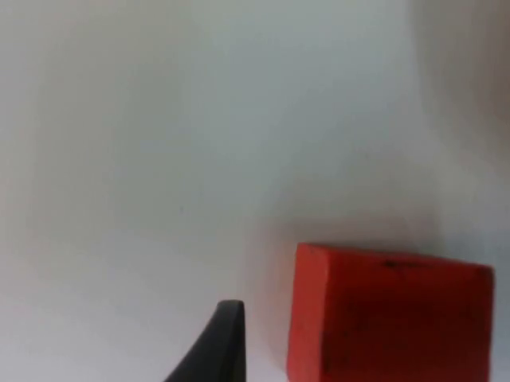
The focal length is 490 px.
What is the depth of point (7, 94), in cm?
17.8
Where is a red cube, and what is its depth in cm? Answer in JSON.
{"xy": [390, 314], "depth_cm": 13.7}
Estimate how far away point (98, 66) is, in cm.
18.3
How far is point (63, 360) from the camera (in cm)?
17.3
